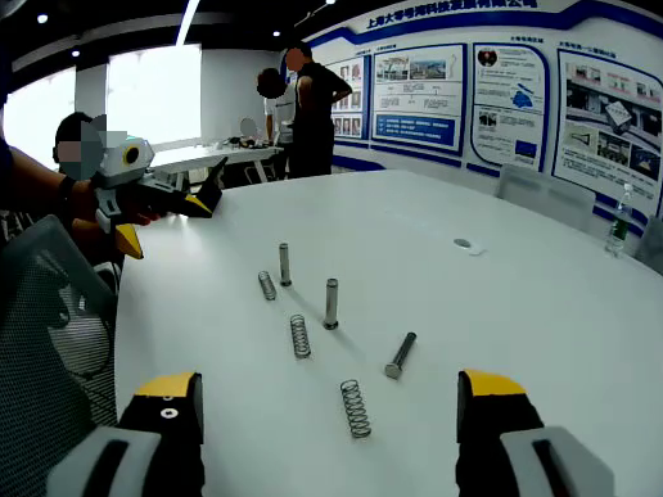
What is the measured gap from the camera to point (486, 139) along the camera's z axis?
1.876 m

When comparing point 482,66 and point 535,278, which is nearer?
point 535,278

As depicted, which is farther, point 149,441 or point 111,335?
point 111,335

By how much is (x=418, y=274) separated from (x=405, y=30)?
292.3 cm

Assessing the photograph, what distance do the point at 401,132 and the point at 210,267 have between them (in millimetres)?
2695

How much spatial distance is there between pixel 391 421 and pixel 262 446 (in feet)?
0.336

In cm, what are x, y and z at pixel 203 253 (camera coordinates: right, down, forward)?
(-22.1, 0.9, 43.3)

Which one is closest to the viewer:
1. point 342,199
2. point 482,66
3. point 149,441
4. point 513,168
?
point 149,441

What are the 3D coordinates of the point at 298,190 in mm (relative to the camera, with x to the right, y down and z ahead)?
(-102, -180, 827)

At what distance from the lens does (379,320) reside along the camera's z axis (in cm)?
29.9

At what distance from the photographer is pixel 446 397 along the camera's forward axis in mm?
199

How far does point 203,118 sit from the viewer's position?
3945mm

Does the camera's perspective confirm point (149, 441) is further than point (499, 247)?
No

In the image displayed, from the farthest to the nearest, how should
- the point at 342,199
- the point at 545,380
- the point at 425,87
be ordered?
1. the point at 425,87
2. the point at 342,199
3. the point at 545,380

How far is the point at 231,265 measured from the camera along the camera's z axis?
1.320 feet

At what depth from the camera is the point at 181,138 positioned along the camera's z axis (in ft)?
12.656

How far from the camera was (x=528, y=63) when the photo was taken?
1290 millimetres

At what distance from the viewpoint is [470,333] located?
275 millimetres

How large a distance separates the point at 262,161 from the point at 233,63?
120.69 inches

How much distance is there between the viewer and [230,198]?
752 mm

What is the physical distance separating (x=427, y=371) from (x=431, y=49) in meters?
2.788

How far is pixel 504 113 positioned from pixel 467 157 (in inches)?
21.64

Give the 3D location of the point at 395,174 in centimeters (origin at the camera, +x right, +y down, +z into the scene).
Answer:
(29.2, -34.2, 118.9)
